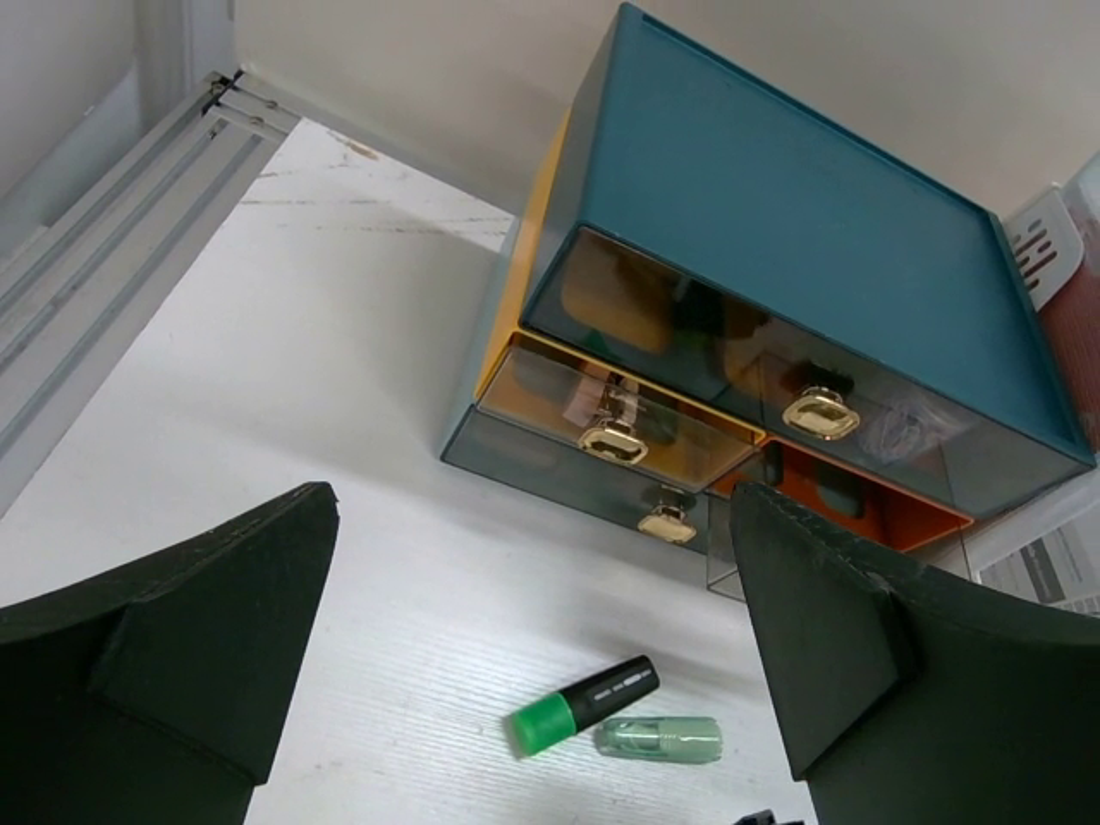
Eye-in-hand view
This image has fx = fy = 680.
- I'd like to know the width of the green highlighter @ (597, 696).
- 2.7 centimeters
- Tell which is farther away: the green highlighter @ (597, 696) or the gold handle @ (818, 411).
- the green highlighter
